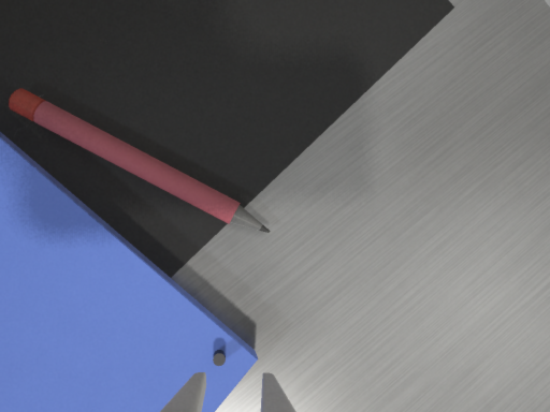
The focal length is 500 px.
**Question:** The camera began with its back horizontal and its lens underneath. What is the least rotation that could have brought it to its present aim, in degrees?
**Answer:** 9

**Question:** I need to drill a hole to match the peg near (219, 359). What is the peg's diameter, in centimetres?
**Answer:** 0.5

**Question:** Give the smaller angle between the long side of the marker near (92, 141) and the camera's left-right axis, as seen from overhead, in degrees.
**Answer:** 27

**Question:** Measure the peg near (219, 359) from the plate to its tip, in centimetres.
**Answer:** 0.8

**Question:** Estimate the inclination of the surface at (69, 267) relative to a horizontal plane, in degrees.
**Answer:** 0

